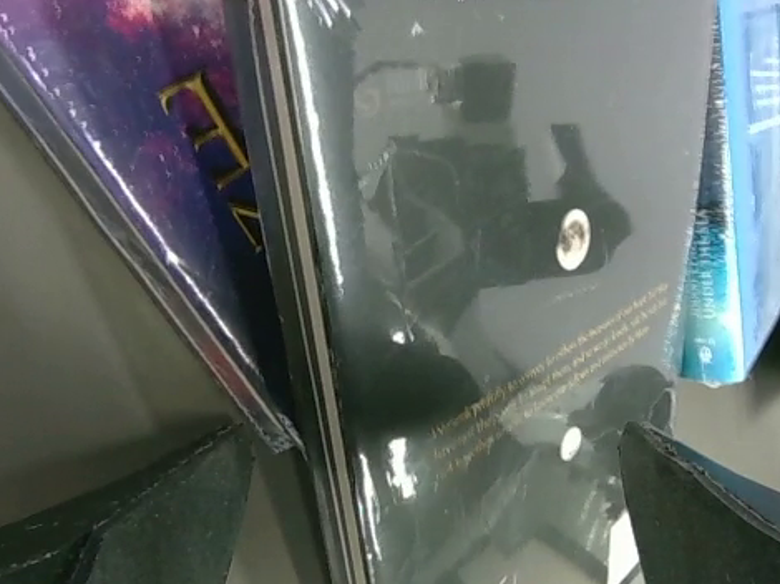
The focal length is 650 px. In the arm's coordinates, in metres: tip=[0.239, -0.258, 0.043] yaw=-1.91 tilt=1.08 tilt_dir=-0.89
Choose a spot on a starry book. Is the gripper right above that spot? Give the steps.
Starry book: pixel (103, 48)
Spot straight below the gripper: (430, 439)
Gap right in the image ≈ -0.066 m
Gap up in the image ≈ 0.074 m
Image right, in the arm's axes = (cos(yaw), sin(yaw)) = (cos(-1.91), sin(-1.91)) = (-0.333, -0.943)
Image up, in the arm's axes = (-sin(yaw), cos(yaw)) = (0.943, -0.333)
Move = gap right * image right + gap up * image up = -0.066 * (-0.333, -0.943) + 0.074 * (0.943, -0.333) = (0.092, 0.038) m
Target = tip + move = (0.239, -0.258) + (0.092, 0.038) = (0.331, -0.220) m
Distance to move = sqrt(0.092^2 + 0.038^2) = 0.100 m
Lined up (within 0.02 m)? 0.100 >= 0.02, so no
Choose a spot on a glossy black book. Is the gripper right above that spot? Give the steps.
Glossy black book: pixel (475, 135)
Spot straight below the gripper: (430, 439)
Gap right in the image ≈ -0.009 m, after correcting for the viewing angle (in raw pixels, the point is right of the landing spot)
Gap up in the image ≈ 0.062 m
Image right, in the arm's axes = (cos(yaw), sin(yaw)) = (cos(-1.91), sin(-1.91)) = (-0.333, -0.943)
Image up, in the arm's axes = (-sin(yaw), cos(yaw)) = (0.943, -0.333)
Move = gap right * image right + gap up * image up = -0.009 * (-0.333, -0.943) + 0.062 * (0.943, -0.333) = (0.061, -0.012) m
Target = tip + move = (0.239, -0.258) + (0.061, -0.012) = (0.300, -0.270) m
Distance to move = sqrt(0.061^2 + (-0.012)^2) = 0.062 m
Lined up (within 0.02 m)? 0.062 >= 0.02, so no
